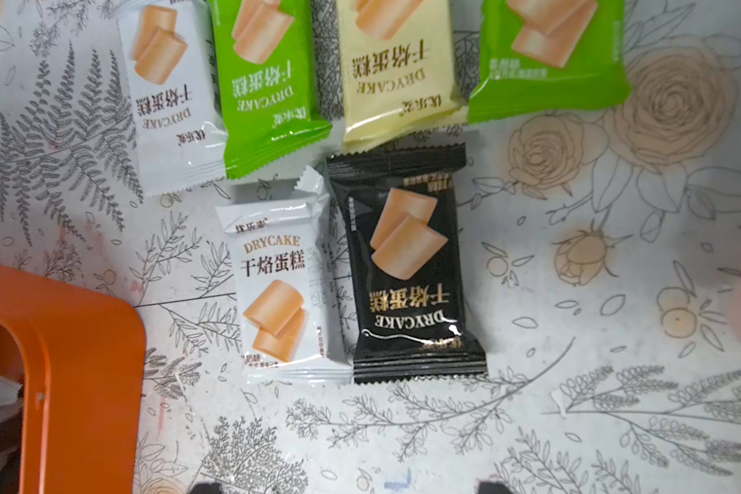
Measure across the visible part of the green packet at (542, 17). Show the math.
Physical size ≈ 4.4 cm
Edges: (483, 17), (622, 17)
Size in the image = 622 − 483 = 139 px
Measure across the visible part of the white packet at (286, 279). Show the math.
Physical size ≈ 4.3 cm
Edges: (236, 286), (331, 274)
Size in the image = √((331 − 236)² + (286 − 274)²) = 96 px
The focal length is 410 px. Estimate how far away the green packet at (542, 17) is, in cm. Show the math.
Depth = focal length × physical size / size in the image = 410 × 4.4 / 139 = 13.0 cm
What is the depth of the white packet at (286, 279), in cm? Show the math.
Depth = focal length × physical size / size in the image = 410 × 4.3 / 96 = 18.4 cm
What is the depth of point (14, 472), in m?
0.209
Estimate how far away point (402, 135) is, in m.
0.158
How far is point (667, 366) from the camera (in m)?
0.146
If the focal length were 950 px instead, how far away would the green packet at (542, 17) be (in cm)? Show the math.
Depth = focal length × physical size / size in the image = 950 × 4.4 / 139 = 30.1 cm
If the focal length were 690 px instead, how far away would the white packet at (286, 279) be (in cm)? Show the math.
Depth = focal length × physical size / size in the image = 690 × 4.3 / 96 = 30.9 cm
